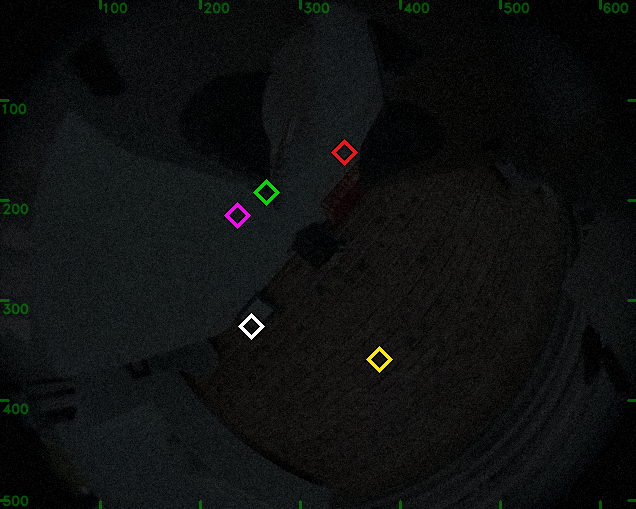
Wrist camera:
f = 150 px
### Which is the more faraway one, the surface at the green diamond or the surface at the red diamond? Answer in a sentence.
It would be the surface at the red diamond.

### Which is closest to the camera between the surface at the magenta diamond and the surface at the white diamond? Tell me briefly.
Closer: the surface at the magenta diamond

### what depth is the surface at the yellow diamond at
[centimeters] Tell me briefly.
Depth: 48.8 cm.

